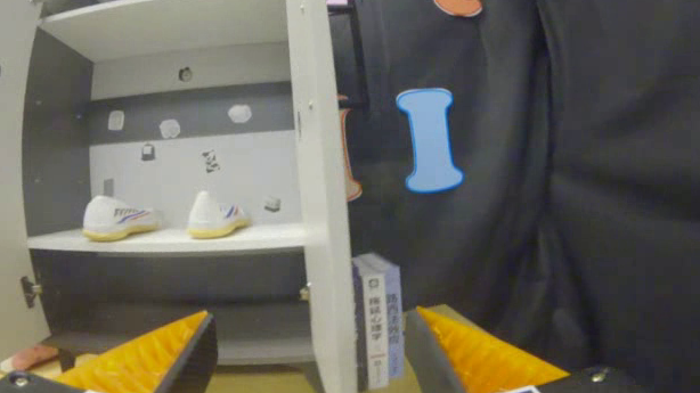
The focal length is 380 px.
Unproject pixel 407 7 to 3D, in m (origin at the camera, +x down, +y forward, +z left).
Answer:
(-0.600, 0.896, -0.179)

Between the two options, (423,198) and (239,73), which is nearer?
(239,73)

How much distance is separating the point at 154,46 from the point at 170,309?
2.122 ft

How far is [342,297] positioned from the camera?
0.828 ft

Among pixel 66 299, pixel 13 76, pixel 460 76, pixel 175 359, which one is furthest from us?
pixel 460 76

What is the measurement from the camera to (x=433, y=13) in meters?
0.905

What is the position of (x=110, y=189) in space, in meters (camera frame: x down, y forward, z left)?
(-0.007, 0.692, 0.537)

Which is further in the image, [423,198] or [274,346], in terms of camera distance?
[423,198]

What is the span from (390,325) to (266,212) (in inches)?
14.51

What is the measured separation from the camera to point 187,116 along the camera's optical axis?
2.360 feet

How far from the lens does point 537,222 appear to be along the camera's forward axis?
1.034 m

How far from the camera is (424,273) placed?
38.21 inches

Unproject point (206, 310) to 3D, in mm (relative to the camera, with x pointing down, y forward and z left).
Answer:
(265, 657, 277)

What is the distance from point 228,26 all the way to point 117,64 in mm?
309

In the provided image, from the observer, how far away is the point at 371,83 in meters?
0.908

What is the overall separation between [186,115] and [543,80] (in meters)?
1.011

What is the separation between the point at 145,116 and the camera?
27.52 inches

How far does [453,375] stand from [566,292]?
1144 mm

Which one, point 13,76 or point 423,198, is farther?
point 423,198

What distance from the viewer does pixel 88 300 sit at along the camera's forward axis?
598mm

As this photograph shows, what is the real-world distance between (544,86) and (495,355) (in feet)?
3.637

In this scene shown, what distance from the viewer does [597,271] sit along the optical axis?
0.856 m

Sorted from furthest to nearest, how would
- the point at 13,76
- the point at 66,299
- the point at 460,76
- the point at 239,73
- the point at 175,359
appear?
the point at 460,76, the point at 239,73, the point at 66,299, the point at 13,76, the point at 175,359
